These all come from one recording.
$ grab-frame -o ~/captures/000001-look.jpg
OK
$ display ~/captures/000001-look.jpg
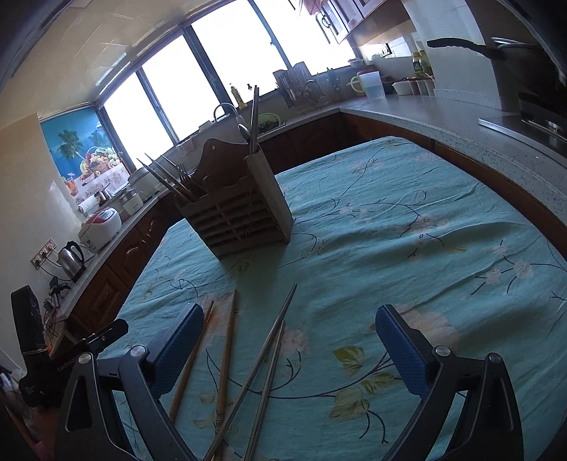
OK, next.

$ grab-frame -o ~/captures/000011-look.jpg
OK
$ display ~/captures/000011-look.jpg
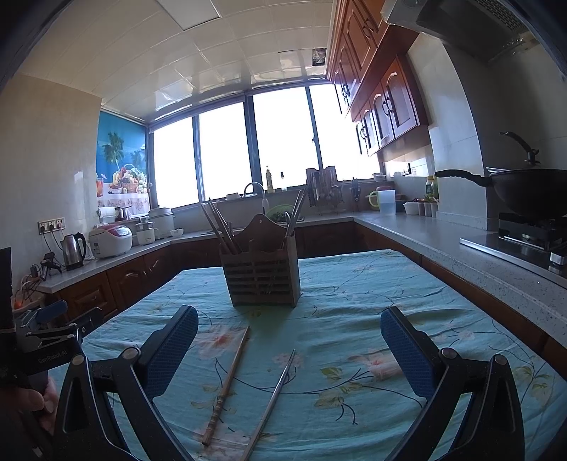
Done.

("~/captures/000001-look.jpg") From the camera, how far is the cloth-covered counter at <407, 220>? about 0.23 m
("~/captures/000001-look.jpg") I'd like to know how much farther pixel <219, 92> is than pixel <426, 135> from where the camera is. about 1.23 m
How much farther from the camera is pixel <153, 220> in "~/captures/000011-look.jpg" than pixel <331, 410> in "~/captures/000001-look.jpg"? 1.55 m
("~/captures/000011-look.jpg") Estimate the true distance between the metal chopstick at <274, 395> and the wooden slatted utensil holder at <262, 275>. about 0.23 m
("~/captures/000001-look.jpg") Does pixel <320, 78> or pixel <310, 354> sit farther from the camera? pixel <320, 78>
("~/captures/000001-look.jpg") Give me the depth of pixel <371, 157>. about 0.41 m
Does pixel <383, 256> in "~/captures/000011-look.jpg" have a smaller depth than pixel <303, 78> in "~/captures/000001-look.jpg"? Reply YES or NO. YES
